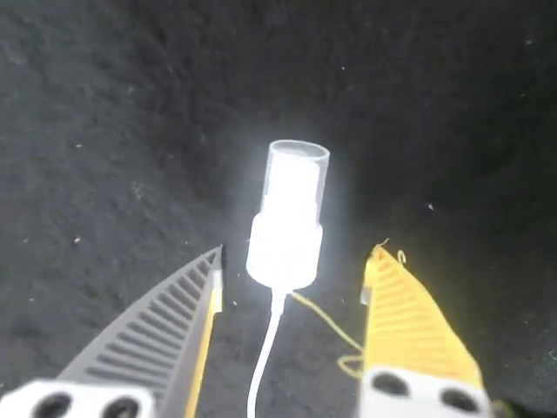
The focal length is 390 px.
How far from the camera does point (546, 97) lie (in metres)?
0.12

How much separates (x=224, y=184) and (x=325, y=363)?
90 mm

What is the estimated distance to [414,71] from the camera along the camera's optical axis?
0.12 m

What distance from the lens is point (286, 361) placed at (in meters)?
0.17

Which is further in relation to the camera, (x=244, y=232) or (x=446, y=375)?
(x=244, y=232)

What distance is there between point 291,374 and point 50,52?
147 millimetres

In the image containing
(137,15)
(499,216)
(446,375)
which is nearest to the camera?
(446,375)

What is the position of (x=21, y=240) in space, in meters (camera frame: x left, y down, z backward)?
(0.086, 0.013, -0.139)

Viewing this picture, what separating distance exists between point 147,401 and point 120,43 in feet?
0.30

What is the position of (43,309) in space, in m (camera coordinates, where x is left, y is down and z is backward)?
(0.085, 0.040, -0.151)

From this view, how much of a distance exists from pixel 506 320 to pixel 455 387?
0.10 meters

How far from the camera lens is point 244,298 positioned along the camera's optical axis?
0.493 ft

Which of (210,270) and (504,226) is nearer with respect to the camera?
(210,270)

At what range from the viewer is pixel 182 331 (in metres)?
0.09

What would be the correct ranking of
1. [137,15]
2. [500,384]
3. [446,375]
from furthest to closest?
[500,384] → [137,15] → [446,375]

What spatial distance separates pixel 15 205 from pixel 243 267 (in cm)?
8.0

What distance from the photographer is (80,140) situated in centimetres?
12.4

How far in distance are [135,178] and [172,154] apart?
15 millimetres

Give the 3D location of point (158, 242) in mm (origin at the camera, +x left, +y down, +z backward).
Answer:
(38, 14, -140)

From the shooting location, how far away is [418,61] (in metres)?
0.12

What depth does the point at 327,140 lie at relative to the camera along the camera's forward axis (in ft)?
0.41

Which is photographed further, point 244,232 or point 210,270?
point 244,232

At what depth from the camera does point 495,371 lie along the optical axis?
0.17 m
